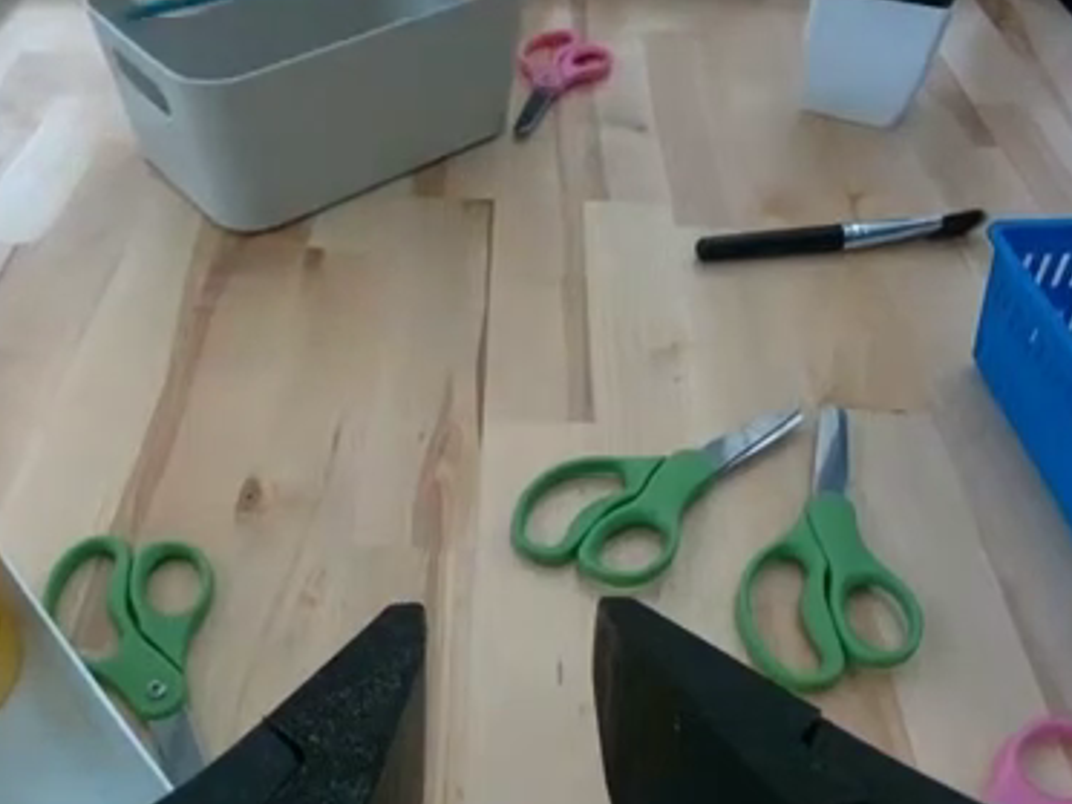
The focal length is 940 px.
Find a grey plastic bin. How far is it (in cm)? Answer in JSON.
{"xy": [306, 87], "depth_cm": 40.7}
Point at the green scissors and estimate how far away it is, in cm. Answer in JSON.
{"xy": [825, 548], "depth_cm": 31.2}
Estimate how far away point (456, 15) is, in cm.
43.1
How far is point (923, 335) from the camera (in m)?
0.39
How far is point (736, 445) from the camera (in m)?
0.35
